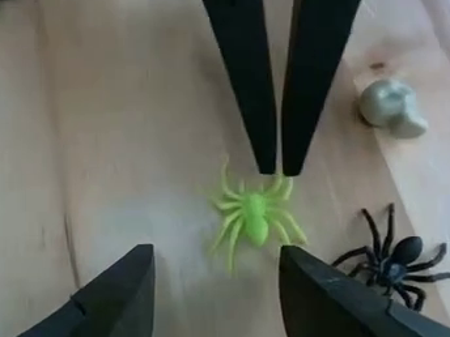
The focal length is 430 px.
**Suppose the yellow-green spider located at (x=253, y=216) stays put and the black spider located at (x=395, y=259) is blown toward it. Would the black spider located at (x=395, y=259) drift to the right in the photo?**
no

**Between the black spider located at (x=395, y=259) and the yellow-green spider located at (x=253, y=216), which has the larger pixel column number, counting from the image's left edge: the yellow-green spider located at (x=253, y=216) or the black spider located at (x=395, y=259)?**
the black spider

